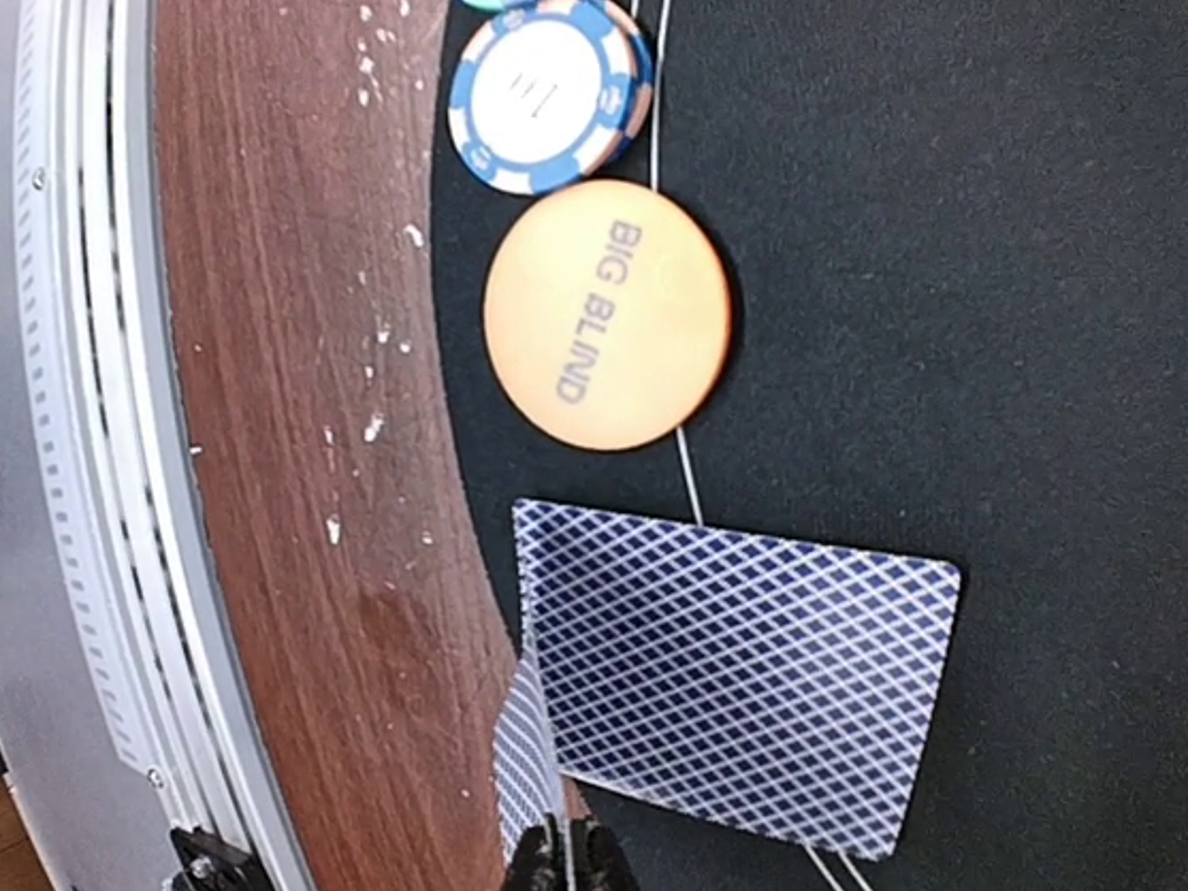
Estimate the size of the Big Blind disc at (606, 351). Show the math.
Actual size ≈ 4.9 cm
Endpoints: (606, 180), (606, 450)
Size in the image = 450 - 180 = 270 px
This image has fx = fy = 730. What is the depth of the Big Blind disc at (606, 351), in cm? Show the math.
Depth = focal length × actual size / size in the image = 730 × 4.9 / 270 = 13.2 cm
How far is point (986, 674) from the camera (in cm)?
10.5
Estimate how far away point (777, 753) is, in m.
0.126
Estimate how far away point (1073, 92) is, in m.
0.082
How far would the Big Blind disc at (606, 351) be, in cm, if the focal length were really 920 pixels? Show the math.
Depth = focal length × actual size / size in the image = 920 × 4.9 / 270 = 16.7 cm
